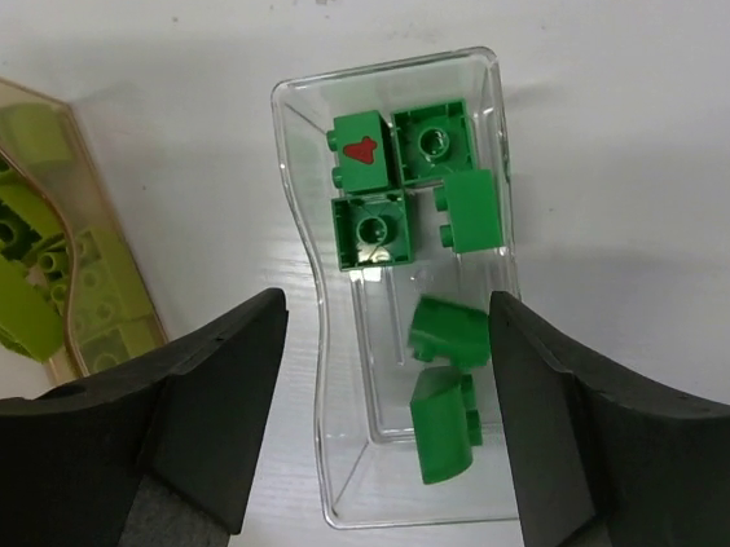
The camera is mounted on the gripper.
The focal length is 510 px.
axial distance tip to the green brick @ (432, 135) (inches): 4
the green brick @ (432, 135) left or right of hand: right
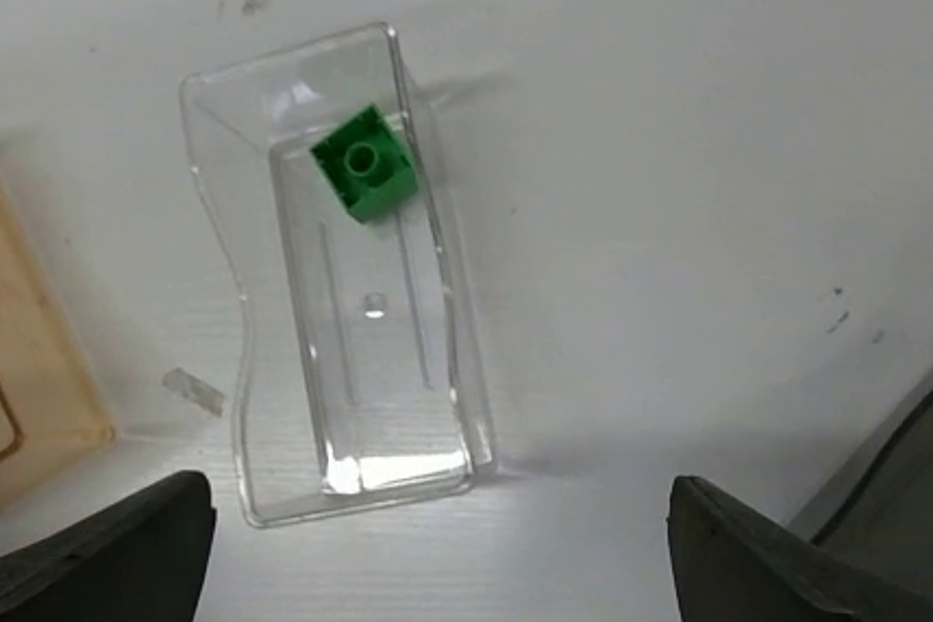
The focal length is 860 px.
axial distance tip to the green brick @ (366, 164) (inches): 8
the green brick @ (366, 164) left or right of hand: left
